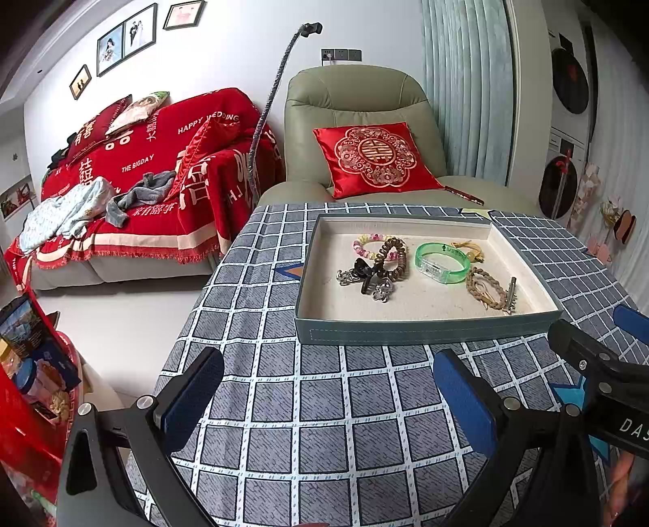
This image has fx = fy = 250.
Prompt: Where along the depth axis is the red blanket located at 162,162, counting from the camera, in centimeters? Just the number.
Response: 116.0

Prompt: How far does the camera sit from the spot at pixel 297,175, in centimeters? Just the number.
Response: 102.5

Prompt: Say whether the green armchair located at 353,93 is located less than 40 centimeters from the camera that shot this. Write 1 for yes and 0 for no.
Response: 0

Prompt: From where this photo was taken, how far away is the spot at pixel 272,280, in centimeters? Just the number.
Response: 30.3

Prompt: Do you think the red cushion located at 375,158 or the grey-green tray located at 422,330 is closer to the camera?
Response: grey-green tray

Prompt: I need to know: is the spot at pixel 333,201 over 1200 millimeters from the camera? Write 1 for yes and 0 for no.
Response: 0

